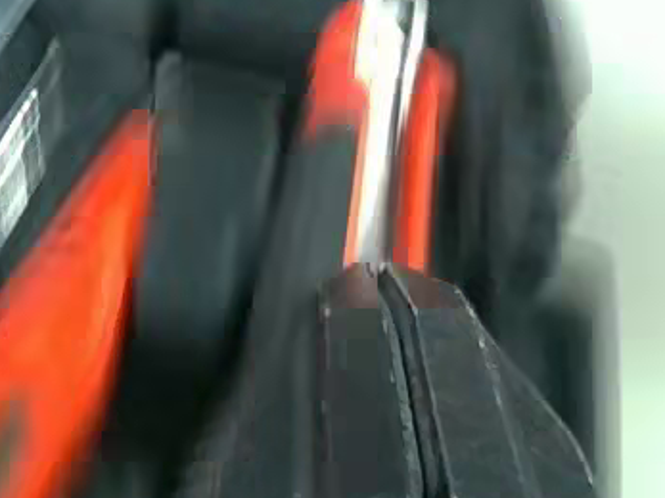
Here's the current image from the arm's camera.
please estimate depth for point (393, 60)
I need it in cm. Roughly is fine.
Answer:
roughly 12 cm
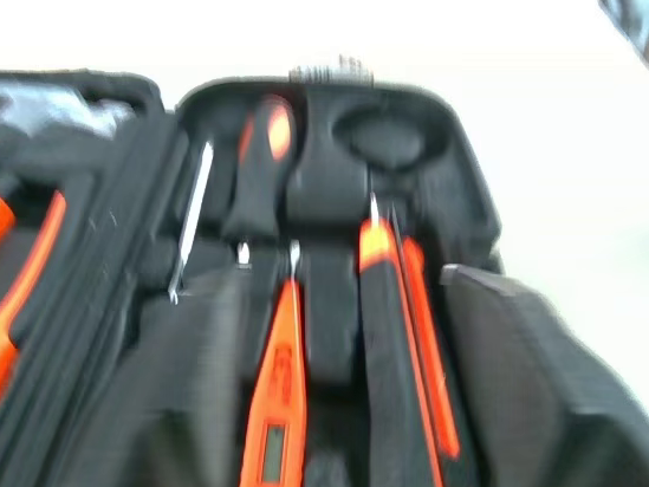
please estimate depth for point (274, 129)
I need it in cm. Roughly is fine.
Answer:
roughly 20 cm
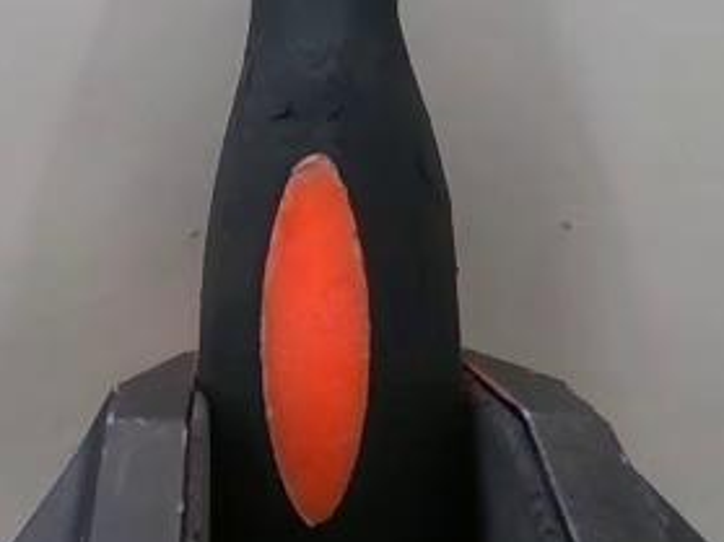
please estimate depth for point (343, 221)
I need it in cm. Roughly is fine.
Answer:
roughly 8 cm
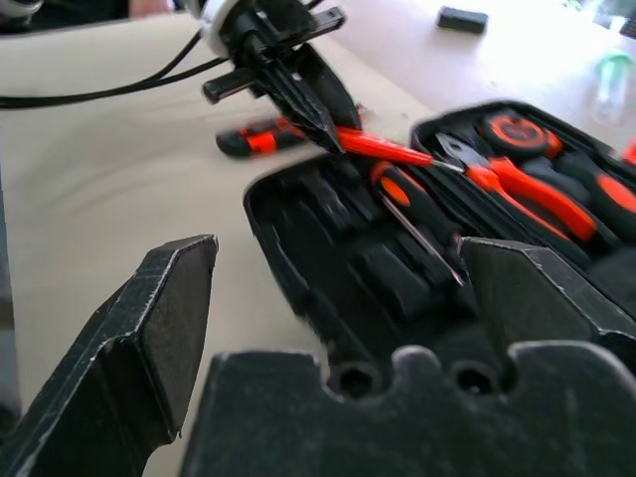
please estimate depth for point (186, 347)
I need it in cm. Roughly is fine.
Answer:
roughly 7 cm
